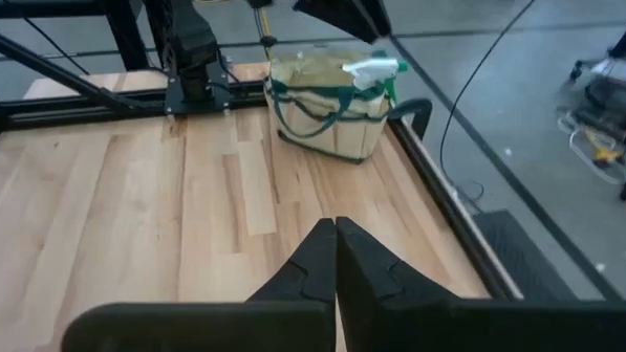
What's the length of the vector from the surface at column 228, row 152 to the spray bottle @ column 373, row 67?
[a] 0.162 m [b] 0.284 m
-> [b] 0.284 m
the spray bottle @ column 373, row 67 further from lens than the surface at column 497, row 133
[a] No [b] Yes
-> [a] No
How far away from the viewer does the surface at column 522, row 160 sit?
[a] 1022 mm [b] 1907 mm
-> [b] 1907 mm
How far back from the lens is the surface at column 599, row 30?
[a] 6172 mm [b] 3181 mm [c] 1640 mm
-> [b] 3181 mm
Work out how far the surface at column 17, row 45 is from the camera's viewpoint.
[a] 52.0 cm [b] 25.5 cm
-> [a] 52.0 cm
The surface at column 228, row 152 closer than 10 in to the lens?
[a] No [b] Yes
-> [a] No
